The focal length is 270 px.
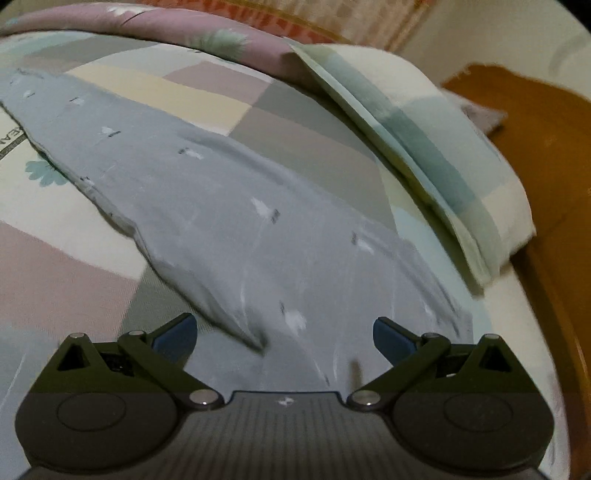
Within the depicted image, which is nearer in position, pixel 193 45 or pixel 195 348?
pixel 195 348

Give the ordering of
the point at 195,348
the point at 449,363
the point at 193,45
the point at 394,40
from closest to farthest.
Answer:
the point at 449,363
the point at 195,348
the point at 193,45
the point at 394,40

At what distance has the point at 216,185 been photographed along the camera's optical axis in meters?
0.239

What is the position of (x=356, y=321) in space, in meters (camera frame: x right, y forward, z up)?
(0.054, 0.202, -0.051)

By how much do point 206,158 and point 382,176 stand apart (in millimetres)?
296

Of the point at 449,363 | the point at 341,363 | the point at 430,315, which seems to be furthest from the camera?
the point at 430,315

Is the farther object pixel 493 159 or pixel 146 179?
pixel 493 159

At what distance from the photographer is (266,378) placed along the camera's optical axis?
138 mm

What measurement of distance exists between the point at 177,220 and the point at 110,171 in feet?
0.279

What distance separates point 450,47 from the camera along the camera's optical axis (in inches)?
56.59

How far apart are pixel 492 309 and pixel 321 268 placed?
1.028 feet

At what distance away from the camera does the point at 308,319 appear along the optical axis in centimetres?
18.5

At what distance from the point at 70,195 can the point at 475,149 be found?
1.879ft

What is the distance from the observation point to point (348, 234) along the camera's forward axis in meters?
0.273

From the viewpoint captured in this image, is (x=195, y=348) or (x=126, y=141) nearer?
(x=195, y=348)

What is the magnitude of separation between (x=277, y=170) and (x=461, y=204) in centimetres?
30.0

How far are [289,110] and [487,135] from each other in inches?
33.47

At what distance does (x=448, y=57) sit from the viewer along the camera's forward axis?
58.04 inches

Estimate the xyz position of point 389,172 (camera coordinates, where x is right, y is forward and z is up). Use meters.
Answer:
(0.185, 0.458, 0.147)

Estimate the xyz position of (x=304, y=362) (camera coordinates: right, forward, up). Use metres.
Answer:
(0.011, 0.149, -0.061)

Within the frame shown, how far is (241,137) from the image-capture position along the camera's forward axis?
1.038ft

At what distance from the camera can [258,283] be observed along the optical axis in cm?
18.5

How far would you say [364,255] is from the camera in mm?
262
